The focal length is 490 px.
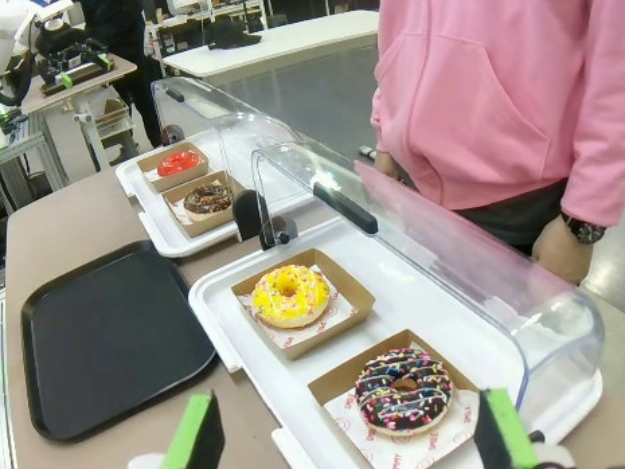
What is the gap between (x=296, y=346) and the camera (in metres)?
0.52

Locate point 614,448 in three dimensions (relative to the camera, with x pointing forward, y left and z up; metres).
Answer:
(0.365, -0.282, -0.196)

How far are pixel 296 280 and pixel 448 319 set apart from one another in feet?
0.61

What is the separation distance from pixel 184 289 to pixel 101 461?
0.29 meters

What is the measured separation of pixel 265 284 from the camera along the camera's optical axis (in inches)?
23.56

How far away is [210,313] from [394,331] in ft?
0.76

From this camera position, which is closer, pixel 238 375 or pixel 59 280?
pixel 238 375

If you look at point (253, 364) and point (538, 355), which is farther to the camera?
point (253, 364)

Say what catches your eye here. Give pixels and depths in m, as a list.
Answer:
- tray (116, 324): 0.675 m

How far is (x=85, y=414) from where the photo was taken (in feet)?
1.74

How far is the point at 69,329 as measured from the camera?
26.63 inches

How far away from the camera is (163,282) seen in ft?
2.40

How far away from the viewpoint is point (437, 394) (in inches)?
16.63

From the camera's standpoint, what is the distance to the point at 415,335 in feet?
1.64

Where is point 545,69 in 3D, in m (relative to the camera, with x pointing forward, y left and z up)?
(0.486, -0.258, 0.188)

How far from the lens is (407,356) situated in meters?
0.47

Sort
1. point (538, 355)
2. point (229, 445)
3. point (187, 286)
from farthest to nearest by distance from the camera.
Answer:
point (187, 286), point (229, 445), point (538, 355)

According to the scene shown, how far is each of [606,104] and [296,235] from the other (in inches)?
17.84
